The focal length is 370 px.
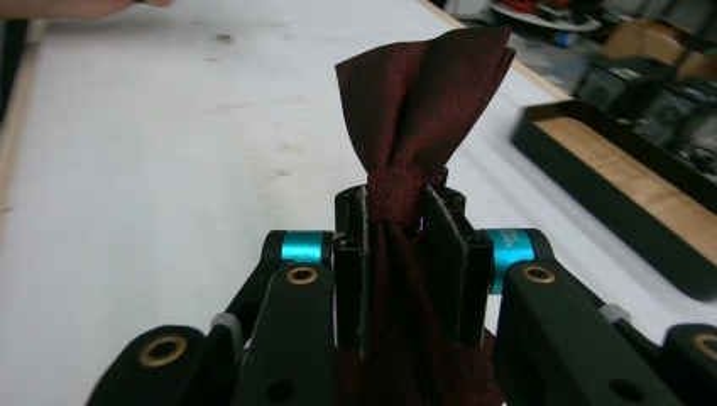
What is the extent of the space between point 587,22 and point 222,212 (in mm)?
3152

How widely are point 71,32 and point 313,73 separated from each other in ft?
0.809

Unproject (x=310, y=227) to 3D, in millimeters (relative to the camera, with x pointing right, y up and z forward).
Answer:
(-31, -16, 238)

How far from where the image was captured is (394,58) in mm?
117

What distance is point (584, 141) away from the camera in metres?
0.347

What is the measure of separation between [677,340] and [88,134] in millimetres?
334

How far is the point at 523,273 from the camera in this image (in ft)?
0.224

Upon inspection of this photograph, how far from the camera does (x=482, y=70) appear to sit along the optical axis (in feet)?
0.358

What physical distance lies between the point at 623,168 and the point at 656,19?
284.6 cm

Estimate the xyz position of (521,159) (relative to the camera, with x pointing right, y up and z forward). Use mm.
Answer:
(147, 38, 330)

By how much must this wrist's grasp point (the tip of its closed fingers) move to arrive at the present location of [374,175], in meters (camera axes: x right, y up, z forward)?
(-0.004, 0.015, 0.003)

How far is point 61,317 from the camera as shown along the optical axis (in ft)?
0.575

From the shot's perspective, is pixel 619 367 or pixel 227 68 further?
pixel 227 68

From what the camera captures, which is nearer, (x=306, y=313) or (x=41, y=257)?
(x=306, y=313)

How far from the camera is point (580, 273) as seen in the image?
0.803 feet

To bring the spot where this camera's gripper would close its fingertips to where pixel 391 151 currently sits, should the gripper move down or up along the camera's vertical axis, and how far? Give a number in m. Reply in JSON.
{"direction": "up", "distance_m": 0.023}

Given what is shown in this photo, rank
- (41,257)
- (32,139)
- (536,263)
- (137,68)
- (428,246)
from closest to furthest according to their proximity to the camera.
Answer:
(536,263)
(428,246)
(41,257)
(32,139)
(137,68)

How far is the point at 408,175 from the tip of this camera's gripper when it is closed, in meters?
0.017

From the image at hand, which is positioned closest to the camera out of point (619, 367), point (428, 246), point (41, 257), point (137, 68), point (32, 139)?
point (619, 367)

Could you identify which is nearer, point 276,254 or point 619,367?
point 619,367

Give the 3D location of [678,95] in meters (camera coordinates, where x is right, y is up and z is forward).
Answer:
(1.197, 0.399, 1.362)

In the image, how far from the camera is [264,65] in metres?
0.385

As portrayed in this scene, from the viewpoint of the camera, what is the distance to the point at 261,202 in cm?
24.7

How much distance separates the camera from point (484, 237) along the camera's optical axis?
80 millimetres

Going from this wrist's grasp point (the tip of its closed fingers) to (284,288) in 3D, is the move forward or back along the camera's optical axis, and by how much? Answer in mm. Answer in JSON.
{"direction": "back", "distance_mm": 48}

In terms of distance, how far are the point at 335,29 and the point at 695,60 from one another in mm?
2307

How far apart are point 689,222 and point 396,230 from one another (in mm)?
304
